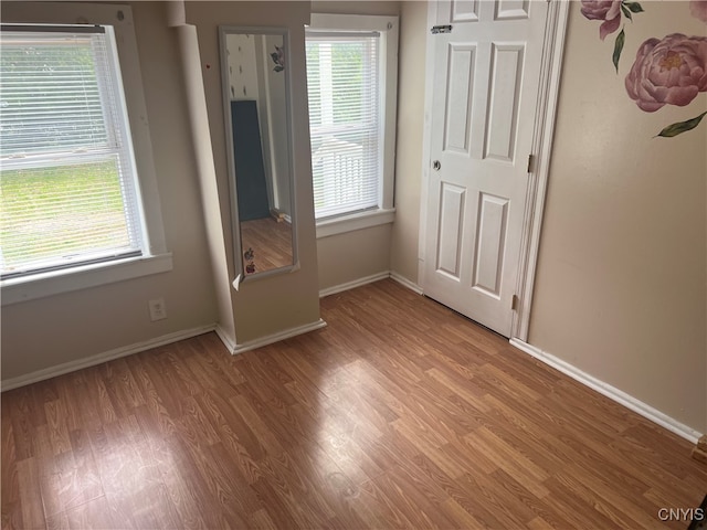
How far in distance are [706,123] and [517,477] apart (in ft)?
4.86

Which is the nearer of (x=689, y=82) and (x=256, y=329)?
(x=689, y=82)

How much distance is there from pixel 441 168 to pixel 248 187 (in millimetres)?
1174

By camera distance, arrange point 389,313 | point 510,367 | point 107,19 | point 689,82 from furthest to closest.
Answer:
point 389,313
point 510,367
point 107,19
point 689,82

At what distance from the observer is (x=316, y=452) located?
2.05 m

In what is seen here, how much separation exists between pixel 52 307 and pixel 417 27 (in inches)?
97.7

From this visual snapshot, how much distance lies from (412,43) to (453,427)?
218 cm

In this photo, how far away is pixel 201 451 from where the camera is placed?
206 cm

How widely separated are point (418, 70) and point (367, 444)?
84.2 inches

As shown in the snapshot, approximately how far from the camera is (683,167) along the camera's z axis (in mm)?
1911

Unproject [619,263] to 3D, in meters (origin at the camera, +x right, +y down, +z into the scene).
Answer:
(1.17, -0.01, 2.21)

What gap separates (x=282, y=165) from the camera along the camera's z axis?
254 cm

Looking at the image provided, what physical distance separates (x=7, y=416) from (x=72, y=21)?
1758mm

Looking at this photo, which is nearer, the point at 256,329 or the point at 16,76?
the point at 16,76

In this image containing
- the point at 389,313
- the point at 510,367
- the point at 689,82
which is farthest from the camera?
the point at 389,313

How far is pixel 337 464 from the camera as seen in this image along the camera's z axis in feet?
6.51

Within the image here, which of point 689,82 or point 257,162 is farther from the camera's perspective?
point 257,162

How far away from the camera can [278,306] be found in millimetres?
2811

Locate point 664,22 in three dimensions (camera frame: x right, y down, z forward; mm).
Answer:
(1150, -897, 1854)

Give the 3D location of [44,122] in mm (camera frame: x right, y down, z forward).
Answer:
(-1361, -630, 2209)

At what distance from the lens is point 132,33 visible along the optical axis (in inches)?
88.2

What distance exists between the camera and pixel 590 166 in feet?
7.27

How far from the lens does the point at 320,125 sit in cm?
302
